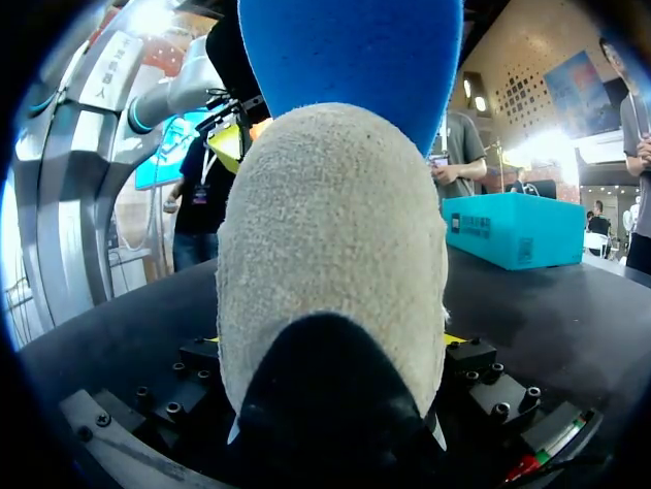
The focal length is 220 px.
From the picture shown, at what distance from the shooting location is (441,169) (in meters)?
0.84

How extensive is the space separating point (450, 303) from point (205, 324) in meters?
0.26

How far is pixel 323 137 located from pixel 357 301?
4.0cm

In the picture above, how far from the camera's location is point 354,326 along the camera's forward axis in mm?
41

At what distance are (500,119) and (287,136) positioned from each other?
707.7cm

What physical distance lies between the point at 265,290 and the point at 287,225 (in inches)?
0.60

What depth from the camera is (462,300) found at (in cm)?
21.0

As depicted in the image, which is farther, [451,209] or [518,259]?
[451,209]

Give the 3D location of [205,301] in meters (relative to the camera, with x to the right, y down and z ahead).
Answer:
(-0.153, 0.071, 0.240)

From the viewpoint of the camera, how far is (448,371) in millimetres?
61

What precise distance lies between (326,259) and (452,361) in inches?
2.49

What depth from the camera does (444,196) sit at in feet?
3.00

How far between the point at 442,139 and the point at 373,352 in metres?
1.14

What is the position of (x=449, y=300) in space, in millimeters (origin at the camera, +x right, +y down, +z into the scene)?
(141, 64, 214)

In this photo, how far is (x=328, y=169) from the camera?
0.05 m

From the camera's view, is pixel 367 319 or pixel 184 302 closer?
pixel 367 319

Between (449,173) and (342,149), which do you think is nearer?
(342,149)

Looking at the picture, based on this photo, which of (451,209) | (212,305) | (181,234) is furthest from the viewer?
(181,234)

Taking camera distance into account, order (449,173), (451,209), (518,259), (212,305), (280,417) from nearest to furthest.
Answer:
(280,417) → (212,305) → (518,259) → (451,209) → (449,173)

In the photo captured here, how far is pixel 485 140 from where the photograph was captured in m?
4.38

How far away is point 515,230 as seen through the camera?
0.888ft

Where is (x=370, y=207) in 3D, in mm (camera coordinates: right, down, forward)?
(10, -8, 47)

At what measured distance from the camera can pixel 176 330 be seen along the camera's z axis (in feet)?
0.54
